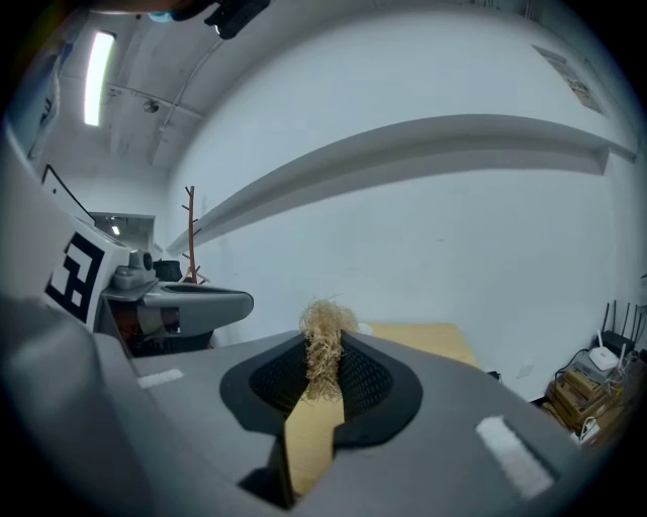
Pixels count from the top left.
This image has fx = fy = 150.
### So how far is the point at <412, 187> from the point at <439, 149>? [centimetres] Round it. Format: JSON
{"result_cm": 21}

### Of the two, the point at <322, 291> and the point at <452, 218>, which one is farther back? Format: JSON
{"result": "point at <322, 291>"}

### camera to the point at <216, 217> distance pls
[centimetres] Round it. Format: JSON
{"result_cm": 109}

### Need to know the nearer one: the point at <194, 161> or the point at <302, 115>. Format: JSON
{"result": "point at <302, 115>"}

